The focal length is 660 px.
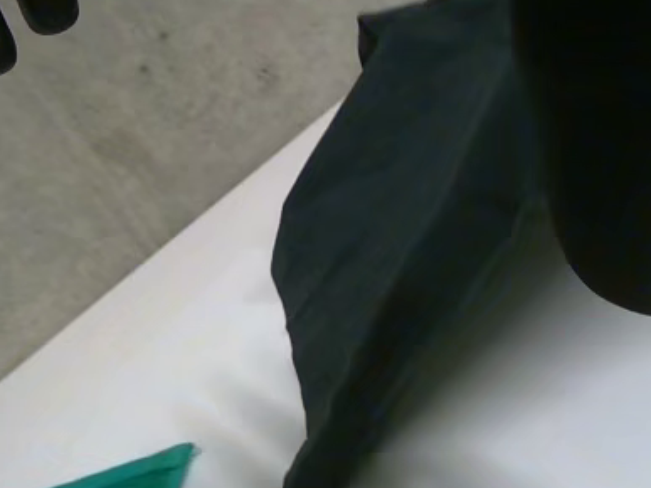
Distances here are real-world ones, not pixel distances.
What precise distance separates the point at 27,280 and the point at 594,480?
0.51 meters

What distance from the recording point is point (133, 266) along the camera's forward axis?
0.64 metres

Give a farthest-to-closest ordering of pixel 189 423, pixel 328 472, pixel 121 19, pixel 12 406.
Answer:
pixel 121 19 > pixel 12 406 > pixel 189 423 > pixel 328 472

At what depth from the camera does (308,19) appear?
0.72m

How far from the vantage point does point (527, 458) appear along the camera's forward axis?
24.2 centimetres

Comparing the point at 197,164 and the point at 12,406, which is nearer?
the point at 12,406

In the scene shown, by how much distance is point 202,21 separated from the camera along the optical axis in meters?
0.66

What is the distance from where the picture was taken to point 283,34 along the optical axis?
70.9cm

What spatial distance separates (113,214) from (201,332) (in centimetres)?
24.8

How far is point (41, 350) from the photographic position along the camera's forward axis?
1.929ft

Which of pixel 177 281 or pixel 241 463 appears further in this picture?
pixel 177 281

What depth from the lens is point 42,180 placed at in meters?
0.59

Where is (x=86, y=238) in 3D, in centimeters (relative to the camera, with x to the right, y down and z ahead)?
(-22.9, -0.5, 61.3)

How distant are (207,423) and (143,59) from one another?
41.8cm

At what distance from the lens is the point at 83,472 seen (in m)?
0.35

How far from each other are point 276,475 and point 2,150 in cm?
43.3

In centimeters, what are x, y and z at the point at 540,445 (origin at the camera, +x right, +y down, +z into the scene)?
(7.5, 7.0, 24.5)

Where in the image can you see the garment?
[396,244]
